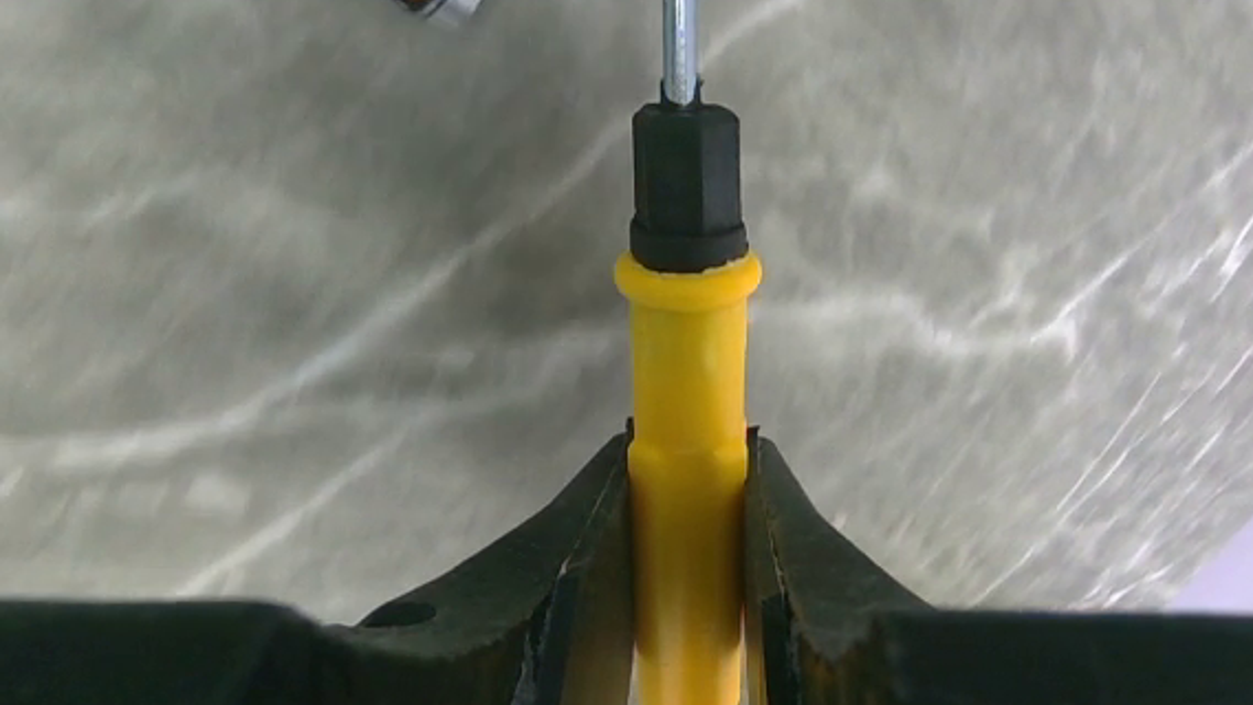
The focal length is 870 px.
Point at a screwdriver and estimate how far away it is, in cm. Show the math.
Position in the image: (688, 276)
Edge pixels: (617, 279), (760, 279)
Size in the image = 760 - 617 = 143 px
Real size ≈ 1.8 cm
Distance from the camera = focal length · real size / size in the image = 870 · 1.8 / 143 = 11.0 cm
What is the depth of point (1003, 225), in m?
0.19
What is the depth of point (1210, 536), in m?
0.38
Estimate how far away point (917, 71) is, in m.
0.15
